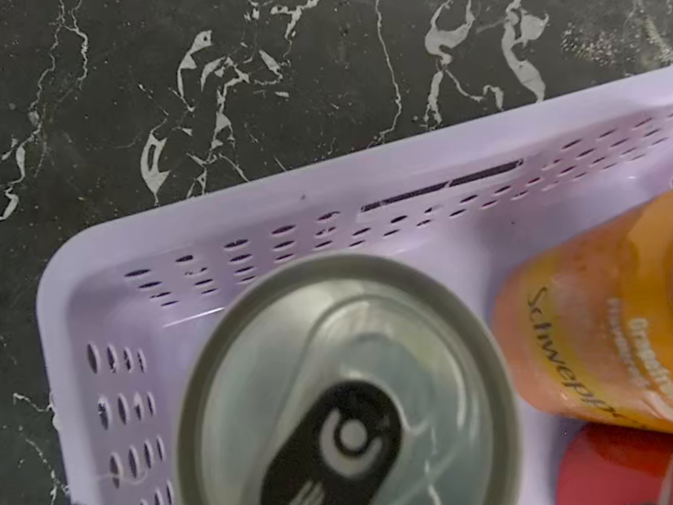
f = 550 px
So is the spot at pixel [56, 212] further from the camera than 20 cm, would you say?
[A] Yes [B] No
A
What's the z-distance of the spot at pixel [528, 85] from the camera?
[A] 27 cm [B] 91 cm [C] 49 cm
A
Measure how far the spot at pixel [528, 85] and the spot at pixel [305, 487] are from each other.
[A] 24 cm [B] 8 cm [C] 4 cm [D] 14 cm
A
Quick one: depth of the spot at pixel [202, 158]?
[A] 54 cm [B] 25 cm
B
